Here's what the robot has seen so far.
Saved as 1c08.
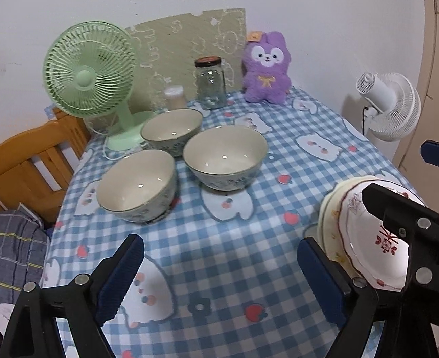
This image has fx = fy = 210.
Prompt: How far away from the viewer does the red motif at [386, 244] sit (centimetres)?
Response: approx. 19.9cm

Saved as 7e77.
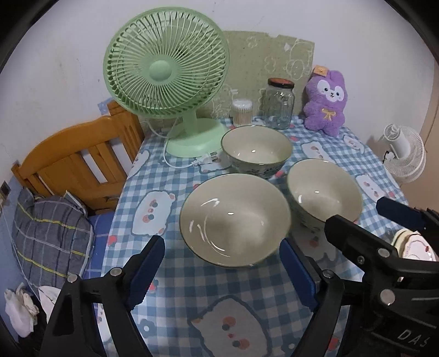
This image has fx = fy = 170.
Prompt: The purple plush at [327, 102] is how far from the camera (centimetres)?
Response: approx. 36.1cm

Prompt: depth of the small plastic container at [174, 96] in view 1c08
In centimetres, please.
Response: approx. 52.4cm

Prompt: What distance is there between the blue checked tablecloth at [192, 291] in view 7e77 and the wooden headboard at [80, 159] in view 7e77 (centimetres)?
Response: approx. 65.9cm

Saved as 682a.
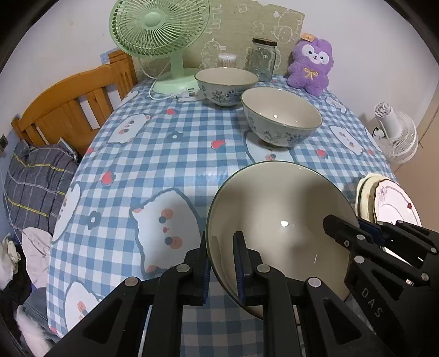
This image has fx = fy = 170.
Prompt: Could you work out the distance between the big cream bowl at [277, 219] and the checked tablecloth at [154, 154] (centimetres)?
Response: approx. 20.2cm

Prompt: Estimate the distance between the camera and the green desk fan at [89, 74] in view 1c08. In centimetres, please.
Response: approx. 29.7cm

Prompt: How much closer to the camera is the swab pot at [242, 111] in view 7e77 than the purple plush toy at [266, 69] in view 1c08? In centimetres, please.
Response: 9.0cm

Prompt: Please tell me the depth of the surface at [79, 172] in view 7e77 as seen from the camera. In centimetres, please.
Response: approx. 52.6cm

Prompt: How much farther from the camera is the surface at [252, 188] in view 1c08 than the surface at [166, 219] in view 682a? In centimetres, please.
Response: 14.8cm

